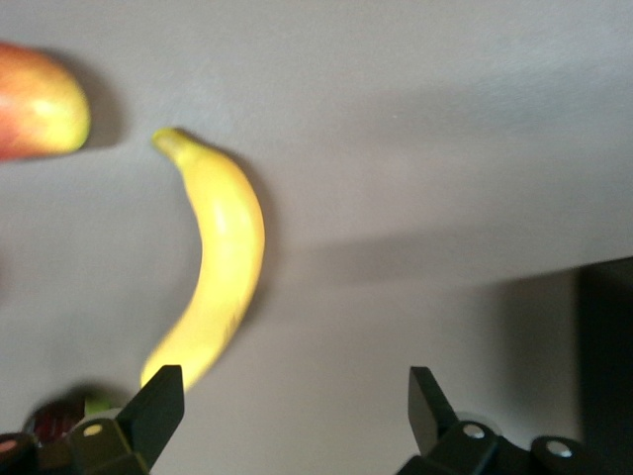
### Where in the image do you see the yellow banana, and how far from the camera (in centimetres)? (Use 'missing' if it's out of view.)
(x=219, y=262), 23.6 cm

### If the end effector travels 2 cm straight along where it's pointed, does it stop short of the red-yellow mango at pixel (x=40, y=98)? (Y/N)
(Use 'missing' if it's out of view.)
Y

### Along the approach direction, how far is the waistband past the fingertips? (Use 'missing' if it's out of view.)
missing

